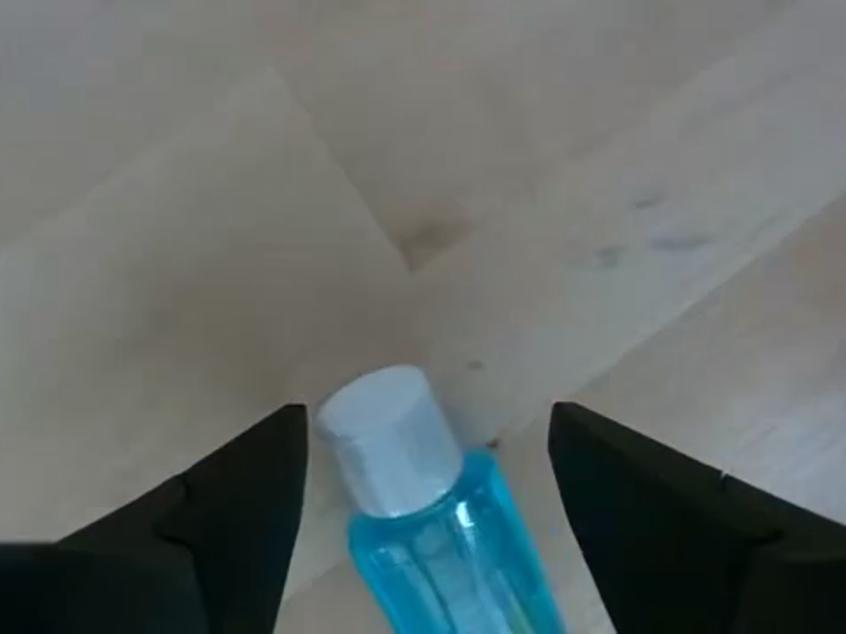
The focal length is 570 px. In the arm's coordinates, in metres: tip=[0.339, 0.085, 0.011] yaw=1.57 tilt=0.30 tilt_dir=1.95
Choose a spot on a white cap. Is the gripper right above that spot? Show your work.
White cap: pixel (386, 430)
Where the gripper would land: (426, 421)
Error right in the picture ≈ -0.011 m
Error up in the picture ≈ 0.004 m
Picture right, in the arm's axes = (cos(yaw), sin(yaw)) = (cos(1.57), sin(1.57)) = (0.001, 1.000)
Picture up, in the arm's axes = (-sin(yaw), cos(yaw)) = (-1.000, 0.001)
Move = error right × picture right + error up × picture up = -0.011 × (0.001, 1.000) + 0.004 × (-1.000, 0.001) = (-0.004, -0.011) m
New position = tip + move = (0.339, 0.085) + (-0.004, -0.011) = (0.335, 0.074) m
Distance to move = √((-0.004)² + (-0.011)²) = 0.012 m
Lined up (within 0.02 m)? 0.012 < 0.02, so yes
